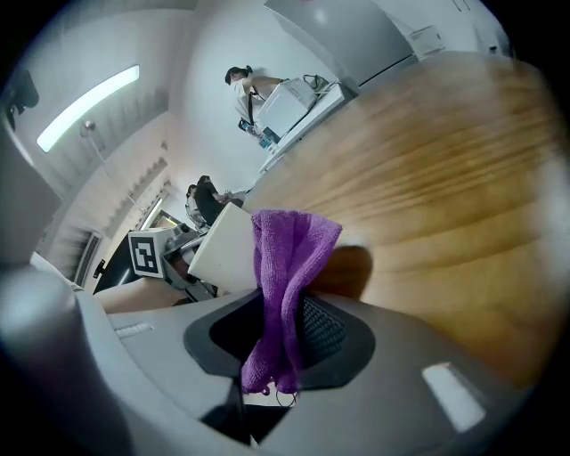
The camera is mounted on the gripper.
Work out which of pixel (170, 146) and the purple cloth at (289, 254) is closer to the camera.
The purple cloth at (289, 254).

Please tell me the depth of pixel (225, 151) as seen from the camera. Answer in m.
2.251 meters.

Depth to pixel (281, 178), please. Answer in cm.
40.1 centimeters.

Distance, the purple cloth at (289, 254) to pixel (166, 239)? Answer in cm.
20.3 centimeters.

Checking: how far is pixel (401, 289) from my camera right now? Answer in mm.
64 millimeters.

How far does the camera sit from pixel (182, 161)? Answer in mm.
2806 millimeters.

